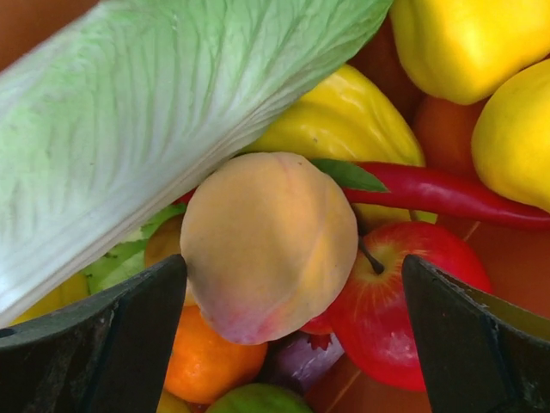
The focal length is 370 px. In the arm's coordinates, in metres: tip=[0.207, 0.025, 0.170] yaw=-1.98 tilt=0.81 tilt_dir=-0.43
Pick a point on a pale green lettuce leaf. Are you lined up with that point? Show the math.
Pale green lettuce leaf: pixel (98, 129)
Going straight down, the gripper lands at: (294, 260)
Gap right in the picture ≈ -0.068 m
Gap up in the picture ≈ 0.048 m
Picture right, in the arm's axes = (cos(yaw), sin(yaw)) = (cos(-1.98), sin(-1.98)) = (-0.398, -0.917)
Picture up, in the arm's axes = (-sin(yaw), cos(yaw)) = (0.917, -0.398)
Move = gap right * picture right + gap up * picture up = -0.068 * (-0.398, -0.917) + 0.048 * (0.917, -0.398) = (0.071, 0.043) m
Target = tip + move = (0.207, 0.025) + (0.071, 0.043) = (0.278, 0.068) m
Length of the move = sqrt(0.071^2 + 0.043^2) = 0.083 m
Lined up (within 0.02 m)? 0.083 >= 0.02, so no
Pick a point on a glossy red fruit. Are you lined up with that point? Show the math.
Glossy red fruit: pixel (369, 310)
Going straight down, the gripper lands at: (294, 260)
Gap right in the picture ≈ 0.033 m
Gap up in the picture ≈ -0.024 m
Picture right, in the arm's axes = (cos(yaw), sin(yaw)) = (cos(-1.98), sin(-1.98)) = (-0.398, -0.917)
Picture up, in the arm's axes = (-sin(yaw), cos(yaw)) = (0.917, -0.398)
Move = gap right * picture right + gap up * picture up = 0.033 * (-0.398, -0.917) + (-0.024) * (0.917, -0.398) = (-0.035, -0.021) m
Target = tip + move = (0.207, 0.025) + (-0.035, -0.021) = (0.172, 0.004) m
Length of the move = sqrt((-0.035)^2 + (-0.021)^2) = 0.041 m
Lined up (within 0.02 m)? 0.041 >= 0.02, so no
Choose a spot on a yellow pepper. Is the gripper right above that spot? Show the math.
Yellow pepper: pixel (467, 40)
Going straight down, the gripper lands at: (294, 260)
Gap right in the picture ≈ 0.077 m
Gap up in the picture ≈ 0.096 m
Picture right, in the arm's axes = (cos(yaw), sin(yaw)) = (cos(-1.98), sin(-1.98)) = (-0.398, -0.917)
Picture up, in the arm's axes = (-sin(yaw), cos(yaw)) = (0.917, -0.398)
Move = gap right * picture right + gap up * picture up = 0.077 * (-0.398, -0.917) + 0.096 * (0.917, -0.398) = (0.057, -0.109) m
Target = tip + move = (0.207, 0.025) + (0.057, -0.109) = (0.264, -0.084) m
Length of the move = sqrt(0.057^2 + (-0.109)^2) = 0.123 m
Lined up (within 0.02 m)? 0.123 >= 0.02, so no
